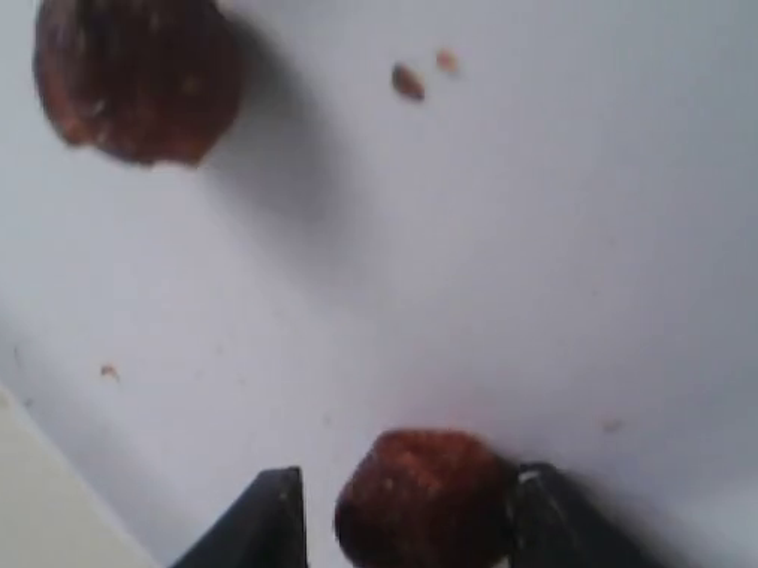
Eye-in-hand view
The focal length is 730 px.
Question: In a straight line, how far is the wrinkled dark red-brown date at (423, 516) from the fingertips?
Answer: 3 mm.

